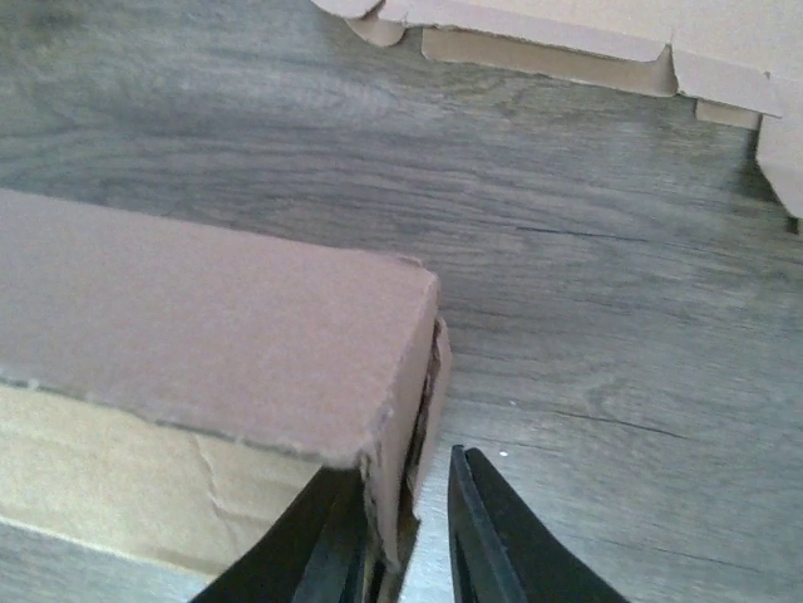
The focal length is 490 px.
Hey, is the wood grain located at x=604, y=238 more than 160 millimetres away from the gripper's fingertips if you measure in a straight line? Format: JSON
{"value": true}
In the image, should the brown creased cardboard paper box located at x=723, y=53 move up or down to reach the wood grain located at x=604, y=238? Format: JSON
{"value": "down"}
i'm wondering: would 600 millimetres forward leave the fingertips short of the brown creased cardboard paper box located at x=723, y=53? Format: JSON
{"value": false}
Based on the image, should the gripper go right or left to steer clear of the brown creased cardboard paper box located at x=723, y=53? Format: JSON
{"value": "left"}
